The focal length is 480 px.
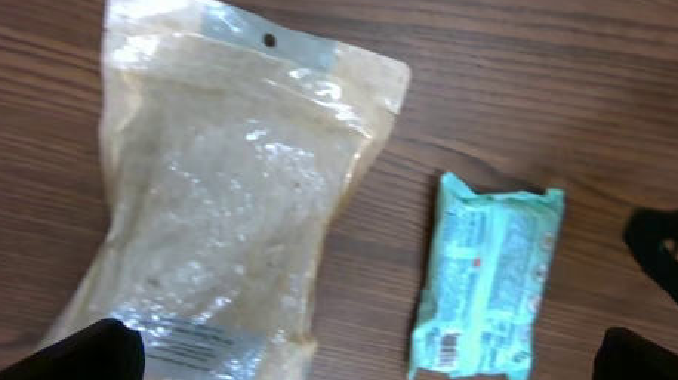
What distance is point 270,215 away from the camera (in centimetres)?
25.2

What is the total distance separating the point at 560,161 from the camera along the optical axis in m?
0.303

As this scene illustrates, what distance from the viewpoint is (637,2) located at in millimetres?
297

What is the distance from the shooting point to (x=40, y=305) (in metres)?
0.276

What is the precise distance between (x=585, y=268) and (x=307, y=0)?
0.247 meters

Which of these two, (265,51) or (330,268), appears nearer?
(265,51)

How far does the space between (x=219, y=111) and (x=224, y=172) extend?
30mm

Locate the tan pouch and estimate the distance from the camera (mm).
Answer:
(221, 237), 248 mm

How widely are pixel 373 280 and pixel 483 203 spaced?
3.22 inches

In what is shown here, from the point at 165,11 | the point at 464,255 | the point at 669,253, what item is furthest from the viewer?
the point at 464,255

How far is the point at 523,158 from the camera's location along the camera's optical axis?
299mm

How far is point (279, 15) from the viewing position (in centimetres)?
27.3

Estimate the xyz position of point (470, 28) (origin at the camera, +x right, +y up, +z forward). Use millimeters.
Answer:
(80, 98, 286)

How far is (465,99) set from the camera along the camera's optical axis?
11.45 inches

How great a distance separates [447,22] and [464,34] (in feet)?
0.041

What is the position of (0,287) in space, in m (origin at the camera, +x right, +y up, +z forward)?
(-0.186, -0.054, 0.272)

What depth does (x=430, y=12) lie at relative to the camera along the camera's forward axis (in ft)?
0.927

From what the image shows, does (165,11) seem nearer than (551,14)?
Yes

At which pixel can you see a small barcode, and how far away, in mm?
[446,348], 289 mm

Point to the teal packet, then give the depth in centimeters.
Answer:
(487,277), 28.1 centimeters
